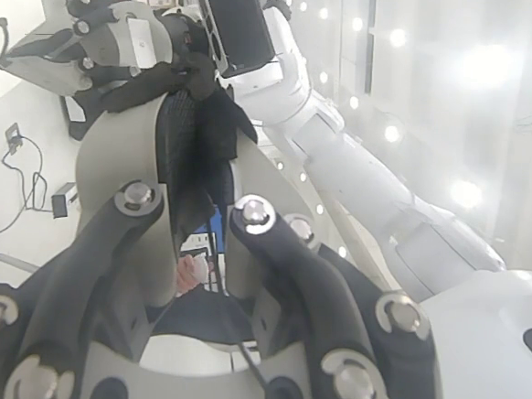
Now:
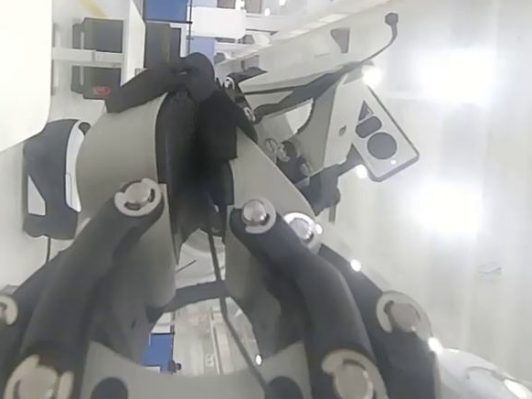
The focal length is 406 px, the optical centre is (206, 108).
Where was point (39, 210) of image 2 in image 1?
[80, 118]
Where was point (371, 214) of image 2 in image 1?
[407, 79]
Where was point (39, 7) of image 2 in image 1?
out of view
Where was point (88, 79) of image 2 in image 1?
out of view
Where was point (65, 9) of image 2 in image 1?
out of view
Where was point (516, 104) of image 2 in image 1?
out of view
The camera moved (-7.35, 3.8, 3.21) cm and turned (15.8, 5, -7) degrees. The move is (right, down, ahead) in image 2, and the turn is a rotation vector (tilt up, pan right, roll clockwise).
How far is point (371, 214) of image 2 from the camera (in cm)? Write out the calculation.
Match in image 1: (407, 79)
Lens distortion: small
Without the rotation = (407, 79) rotated by (-15.8, -5, 7) degrees = (364, 214)
Parallax in x = 364 - 371 = -7 px, too small to triangulate
Depth by eye ~ 537.2 cm
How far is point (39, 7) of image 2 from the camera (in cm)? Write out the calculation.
Match in image 1: out of view, so can't triangulate
Depth by eye ~ 56.1 cm
